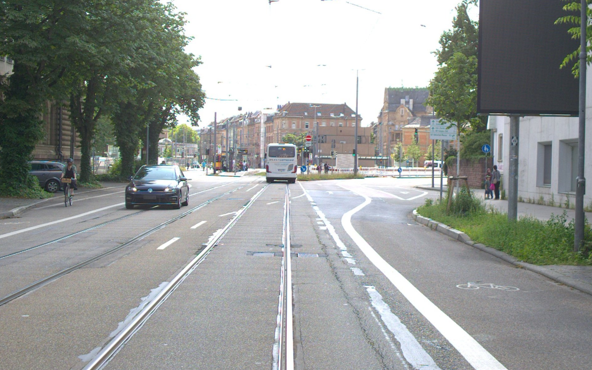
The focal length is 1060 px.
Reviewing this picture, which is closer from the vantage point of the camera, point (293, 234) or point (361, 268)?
point (361, 268)

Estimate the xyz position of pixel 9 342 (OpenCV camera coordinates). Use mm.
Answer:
(-2402, 1309, 8921)

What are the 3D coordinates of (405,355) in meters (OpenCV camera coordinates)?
(0.90, 1.38, 8.69)

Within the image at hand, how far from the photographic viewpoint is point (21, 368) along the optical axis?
7.91 m

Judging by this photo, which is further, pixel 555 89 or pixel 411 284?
pixel 555 89

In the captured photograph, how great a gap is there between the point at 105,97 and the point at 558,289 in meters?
47.3

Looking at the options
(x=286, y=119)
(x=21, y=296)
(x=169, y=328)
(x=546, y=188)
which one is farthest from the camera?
(x=286, y=119)

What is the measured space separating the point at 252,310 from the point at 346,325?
1160mm

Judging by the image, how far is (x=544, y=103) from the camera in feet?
80.4

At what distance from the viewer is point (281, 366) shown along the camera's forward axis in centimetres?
833

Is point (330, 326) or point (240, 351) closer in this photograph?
point (240, 351)

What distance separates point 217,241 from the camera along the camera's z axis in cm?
2117

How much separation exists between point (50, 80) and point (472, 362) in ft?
122

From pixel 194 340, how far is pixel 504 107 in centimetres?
1660

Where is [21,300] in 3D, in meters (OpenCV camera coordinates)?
(-3.00, 1.26, 11.62)

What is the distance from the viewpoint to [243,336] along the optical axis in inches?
374

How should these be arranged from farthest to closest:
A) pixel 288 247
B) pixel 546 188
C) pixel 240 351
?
pixel 546 188 > pixel 288 247 > pixel 240 351

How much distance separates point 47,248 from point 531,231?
8942 mm

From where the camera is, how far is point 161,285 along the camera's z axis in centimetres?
1339

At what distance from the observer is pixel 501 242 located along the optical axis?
21527 mm

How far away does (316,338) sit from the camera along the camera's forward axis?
9.61 metres

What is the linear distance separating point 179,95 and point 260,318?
6534 cm

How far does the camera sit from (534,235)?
66.5 ft
